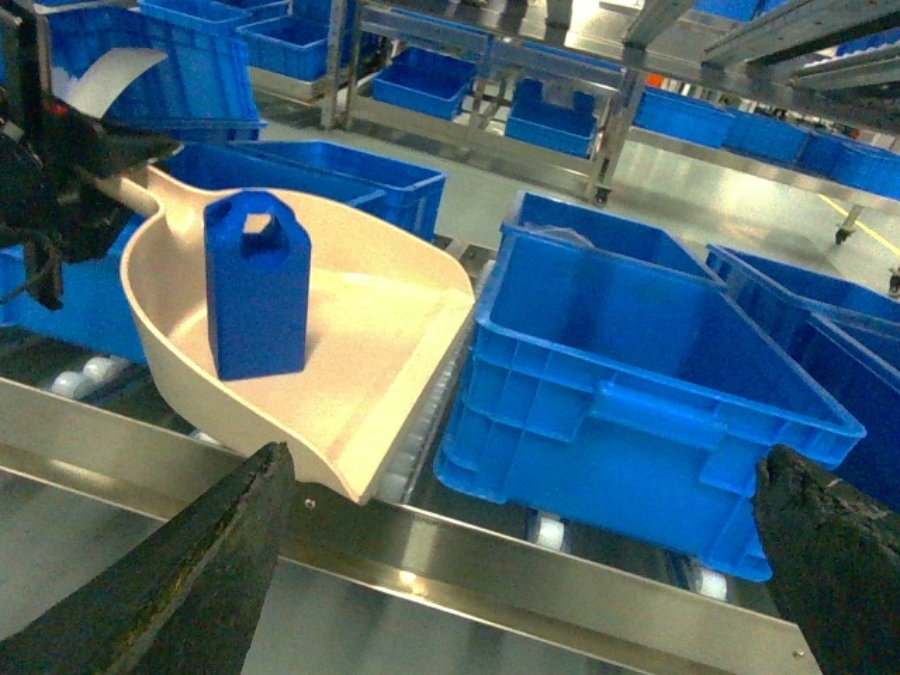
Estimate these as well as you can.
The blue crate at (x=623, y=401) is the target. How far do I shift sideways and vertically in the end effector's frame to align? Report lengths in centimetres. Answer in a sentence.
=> To line the gripper up with the blue crate at (x=623, y=401) in its own frame, it should move 11.6 centimetres to the right and 18.4 centimetres down.
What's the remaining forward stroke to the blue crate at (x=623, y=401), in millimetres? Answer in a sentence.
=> In the pointing direction, the distance still to close between the jaws and the blue crate at (x=623, y=401) is 284 millimetres.
